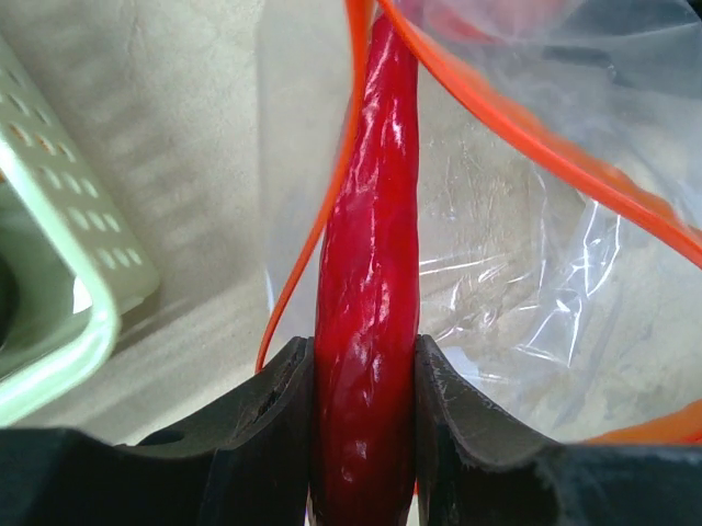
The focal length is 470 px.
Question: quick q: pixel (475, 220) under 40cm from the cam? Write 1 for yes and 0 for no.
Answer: 1

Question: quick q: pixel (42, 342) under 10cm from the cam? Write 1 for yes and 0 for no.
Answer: 0

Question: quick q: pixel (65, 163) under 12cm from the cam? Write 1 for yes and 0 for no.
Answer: 0

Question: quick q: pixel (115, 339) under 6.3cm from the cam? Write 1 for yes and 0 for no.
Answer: 0

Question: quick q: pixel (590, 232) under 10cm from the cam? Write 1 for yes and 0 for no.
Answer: 0

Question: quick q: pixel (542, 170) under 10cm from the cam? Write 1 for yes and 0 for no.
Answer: 0

